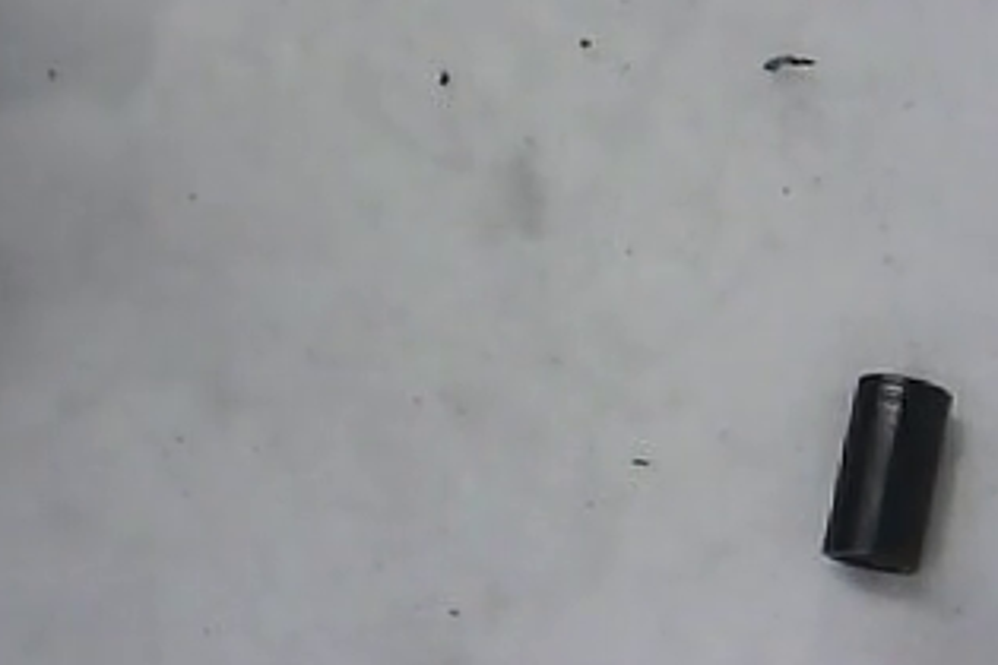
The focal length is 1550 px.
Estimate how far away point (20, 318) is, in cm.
31.9
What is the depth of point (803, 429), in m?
0.301
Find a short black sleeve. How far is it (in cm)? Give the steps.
Pixel: (891, 470)
Opposite edges: (869, 567), (907, 378)
Apparent span = √((907 − 869)² + (567 − 378)²) = 193 px
Real span ≈ 3.5 cm
Distance from the camera = focal length × real span / apparent span = 1550 × 3.5 / 193 = 28.1 cm
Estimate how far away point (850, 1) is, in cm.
32.0
